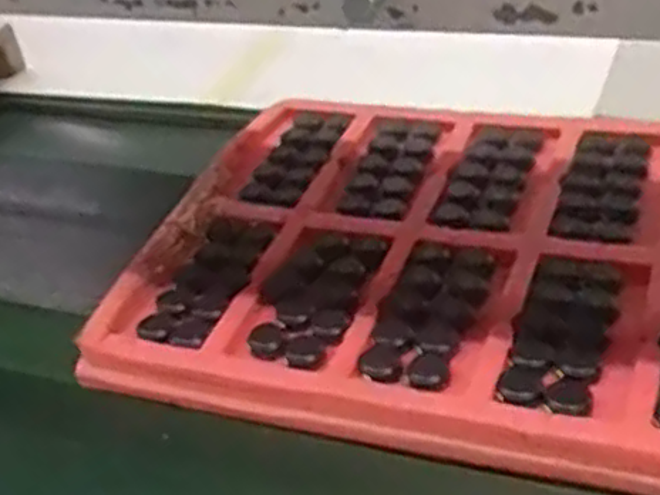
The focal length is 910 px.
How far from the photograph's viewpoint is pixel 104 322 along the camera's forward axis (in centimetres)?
69.4

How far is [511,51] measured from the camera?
4.201 ft

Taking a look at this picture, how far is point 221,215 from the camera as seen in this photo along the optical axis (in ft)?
2.632

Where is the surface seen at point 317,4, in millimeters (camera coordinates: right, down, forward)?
(-6, -109, 423)

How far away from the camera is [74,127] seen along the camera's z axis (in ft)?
3.695

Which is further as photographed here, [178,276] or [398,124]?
[398,124]

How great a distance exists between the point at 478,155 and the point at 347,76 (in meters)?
0.445

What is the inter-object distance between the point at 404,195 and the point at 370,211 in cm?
3.9

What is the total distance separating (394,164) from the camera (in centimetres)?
83.5

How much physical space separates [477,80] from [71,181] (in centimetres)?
60.5

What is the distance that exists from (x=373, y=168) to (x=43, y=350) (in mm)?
336

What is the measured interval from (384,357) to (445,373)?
0.144ft

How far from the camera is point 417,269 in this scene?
705 mm

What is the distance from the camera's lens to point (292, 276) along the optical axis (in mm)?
728

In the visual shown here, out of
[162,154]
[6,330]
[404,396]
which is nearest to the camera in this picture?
[404,396]

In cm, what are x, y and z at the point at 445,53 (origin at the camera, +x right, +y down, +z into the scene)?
(15.5, -25.8, 124.8)

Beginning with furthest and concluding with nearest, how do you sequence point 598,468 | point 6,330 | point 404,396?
point 6,330, point 404,396, point 598,468

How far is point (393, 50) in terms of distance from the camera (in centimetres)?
121.6

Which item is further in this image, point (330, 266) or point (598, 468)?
point (330, 266)

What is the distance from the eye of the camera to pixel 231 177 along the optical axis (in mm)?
844

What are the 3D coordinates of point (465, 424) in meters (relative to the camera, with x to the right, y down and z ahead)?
(0.087, 0.113, 0.578)

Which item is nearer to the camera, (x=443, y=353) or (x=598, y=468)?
(x=598, y=468)

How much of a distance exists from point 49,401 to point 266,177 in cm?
28.3
